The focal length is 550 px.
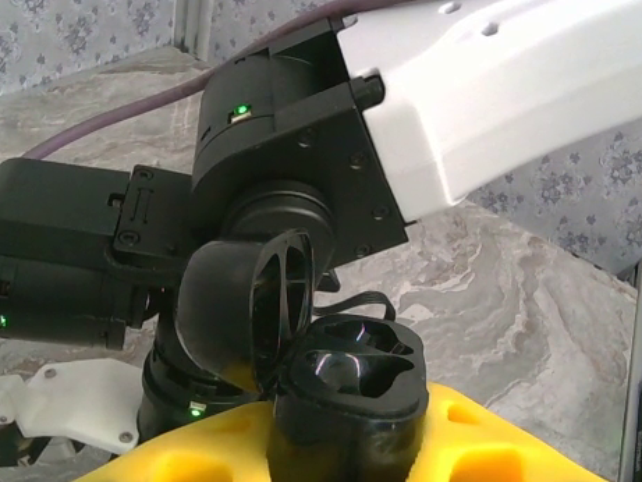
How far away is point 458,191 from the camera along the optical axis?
0.169m

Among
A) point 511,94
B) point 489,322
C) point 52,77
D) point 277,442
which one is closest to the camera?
point 277,442

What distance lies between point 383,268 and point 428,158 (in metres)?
0.393

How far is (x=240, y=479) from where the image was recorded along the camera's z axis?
0.066 metres

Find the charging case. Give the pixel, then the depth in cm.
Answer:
(348, 382), 8.1 cm

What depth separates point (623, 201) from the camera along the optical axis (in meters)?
0.667

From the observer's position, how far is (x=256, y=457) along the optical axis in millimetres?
71

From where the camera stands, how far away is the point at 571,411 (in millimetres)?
468

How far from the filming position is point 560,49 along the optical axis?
148 millimetres

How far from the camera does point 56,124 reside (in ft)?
1.931

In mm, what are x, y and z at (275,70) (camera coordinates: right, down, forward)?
(-15, -54, 172)

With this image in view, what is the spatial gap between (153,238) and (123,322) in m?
0.038

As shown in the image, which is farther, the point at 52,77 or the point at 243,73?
the point at 52,77

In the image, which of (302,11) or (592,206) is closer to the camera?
(592,206)

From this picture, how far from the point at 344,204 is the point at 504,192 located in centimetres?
62.4

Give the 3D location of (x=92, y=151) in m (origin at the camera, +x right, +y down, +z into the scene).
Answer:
(-0.240, -0.095, 0.569)

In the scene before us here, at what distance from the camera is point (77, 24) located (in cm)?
67.4

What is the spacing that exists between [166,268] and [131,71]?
0.626 m
